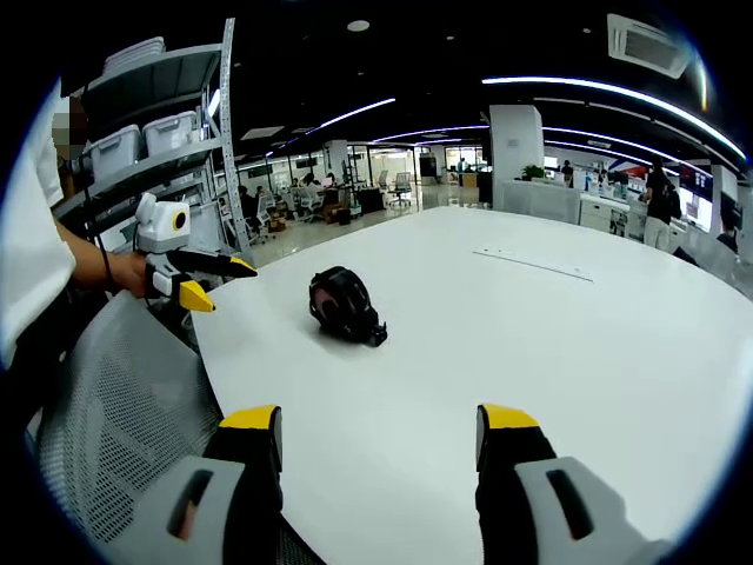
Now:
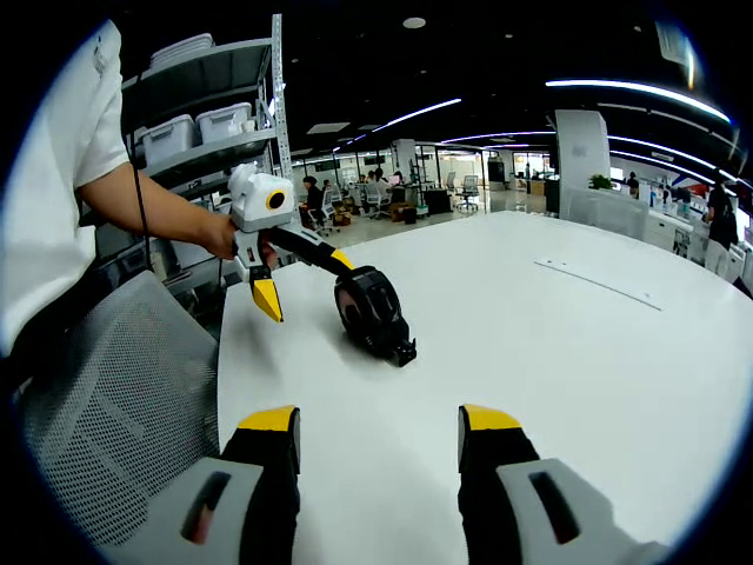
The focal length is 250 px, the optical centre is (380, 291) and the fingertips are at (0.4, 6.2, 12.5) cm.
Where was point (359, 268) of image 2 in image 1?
[332, 269]
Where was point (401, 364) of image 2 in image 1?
[377, 344]
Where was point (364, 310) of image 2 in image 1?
[341, 303]
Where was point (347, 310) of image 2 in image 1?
[324, 305]
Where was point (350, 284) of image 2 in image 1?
[327, 283]
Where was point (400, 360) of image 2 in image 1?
[375, 341]
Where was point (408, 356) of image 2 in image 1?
[381, 337]
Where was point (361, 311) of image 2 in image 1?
[339, 304]
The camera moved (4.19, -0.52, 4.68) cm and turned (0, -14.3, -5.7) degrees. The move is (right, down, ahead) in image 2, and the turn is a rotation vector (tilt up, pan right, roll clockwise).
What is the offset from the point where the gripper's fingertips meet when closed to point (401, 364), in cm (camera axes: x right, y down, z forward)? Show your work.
Same point in image 1: (377, 344)
Lens distortion: small
With the camera's turn undone = (377, 344) rotated by (0, 14.3, 5.7) degrees = (435, 348)
Shift in x = 435 − 401 = 34 px
Pixels from centre = 435 − 380 = 55 px
Depth = (focal length × move right − pixels from centre × move ahead) ÷ shift = (250 × 4.19 − 55 × 4.68) ÷ 34 = (1047.5 − 257.4) ÷ 34 = 790.1 ÷ 34 = 23.2 cm
Right of the camera ≈ 2.1 cm
Down from the camera ≈ 7.1 cm
Offset = (right, down, depth) − fingertips = (2.1, 7.1, 23.2) − (0.4, 6.2, 12.5) = (1.7, 0.9, 10.7) cm
Between the fingers? no
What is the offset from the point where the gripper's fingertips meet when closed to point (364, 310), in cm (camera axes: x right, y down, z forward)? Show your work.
Same point in image 1: (341, 303)
Lens distortion: small
With the camera's turn undone = (341, 303) rotated by (0, 14.3, 5.7) degrees = (403, 302)
Shift in x = 403 − 364 = 39 px
Pixels from centre = 403 − 380 = 23 px
Depth = (focal length × move right − pixels from centre × move ahead) ÷ shift = (250 × 4.19 − 23 × 4.68) ÷ 39 = (1047.5 − 107.64) ÷ 39 = 939.86 ÷ 39 = 24.1 cm
Right of the camera = (x − centre x) × depth ÷ focal length = (364 − 380) × 24.1 ÷ 250 = -1.5 cm
Down from the camera = (y − centre y) × depth ÷ focal length = (310 − 291) × 24.1 ÷ 250 = 1.8 cm
Offset = (right, down, depth) − fingertips = (-1.5, 1.8, 24.1) − (0.4, 6.2, 12.5) = (-1.9, -4.4, 11.6) cm
Between the fingers? no
